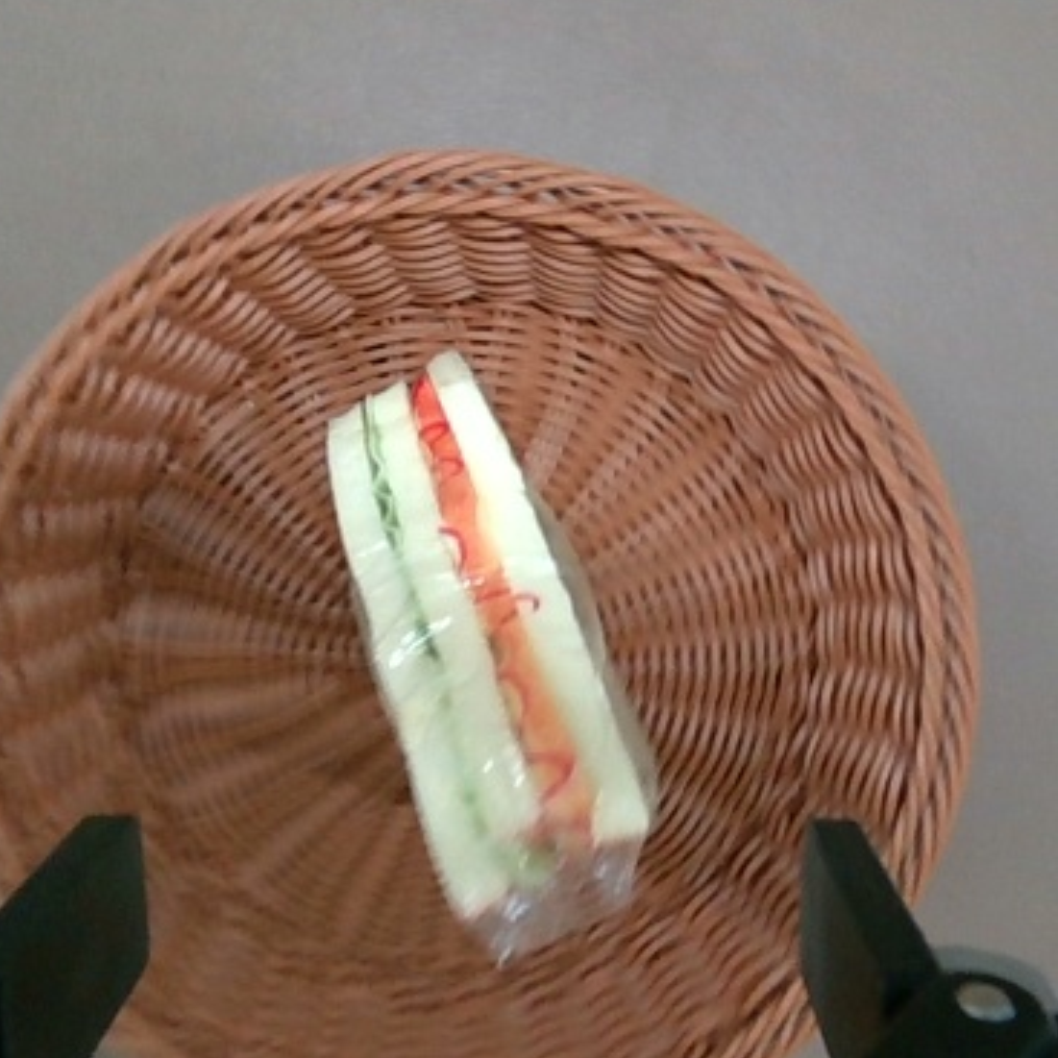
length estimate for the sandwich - 153 mm
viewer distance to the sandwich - 265 mm
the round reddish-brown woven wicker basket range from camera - 341 mm
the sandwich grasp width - 56 mm
